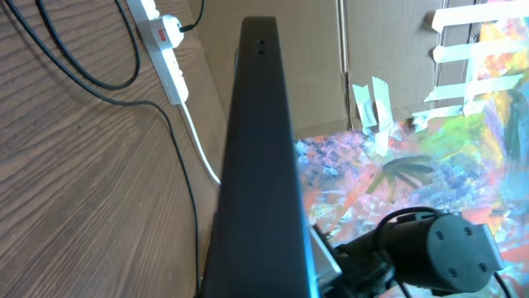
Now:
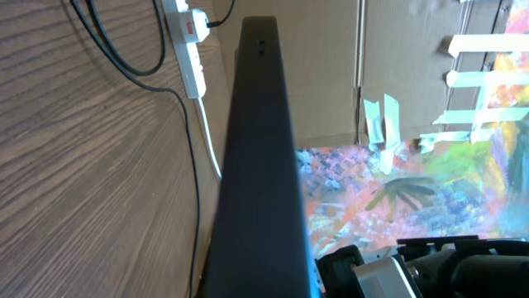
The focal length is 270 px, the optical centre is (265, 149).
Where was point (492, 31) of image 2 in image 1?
[474, 2]
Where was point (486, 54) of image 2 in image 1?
[471, 25]
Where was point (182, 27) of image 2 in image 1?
[154, 35]
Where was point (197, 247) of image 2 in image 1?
[196, 249]
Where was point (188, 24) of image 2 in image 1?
[159, 31]
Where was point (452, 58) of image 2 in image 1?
[437, 33]
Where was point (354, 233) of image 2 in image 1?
[357, 217]
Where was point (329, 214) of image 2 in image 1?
[330, 202]
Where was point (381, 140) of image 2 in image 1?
[374, 123]
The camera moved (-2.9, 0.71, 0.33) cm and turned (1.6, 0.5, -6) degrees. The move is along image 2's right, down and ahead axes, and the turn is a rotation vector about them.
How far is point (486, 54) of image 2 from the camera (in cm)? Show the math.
In image 1: (471, 25)
Lens distortion: small
Without the rotation = (471, 25) rotated by (-1.6, -0.5, 6) degrees = (476, 56)
Shift in x = 476 - 486 = -10 px
Pixels from centre = 476 - 265 = 211 px
Depth = (focal length * move right - pixels from centre * move ahead) / shift = (270 * (-2.9) - 211 * 0.33) / (-10) = (-783 - 69.63) / (-10) = -852.63 / (-10) = 85.3 cm
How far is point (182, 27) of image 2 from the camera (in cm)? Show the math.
In image 1: (154, 35)
Lens distortion: small
Without the rotation = (154, 35) rotated by (-1.6, -0.5, 6) degrees = (165, 32)
Shift in x = 165 - 182 = -17 px
Pixels from centre = 165 - 265 = -100 px
Depth = (focal length * move right - pixels from centre * move ahead) / shift = (270 * (-2.9) - (-100) * 0.33) / (-17) = (-783 - (-33)) / (-17) = -750 / (-17) = 44.1 cm
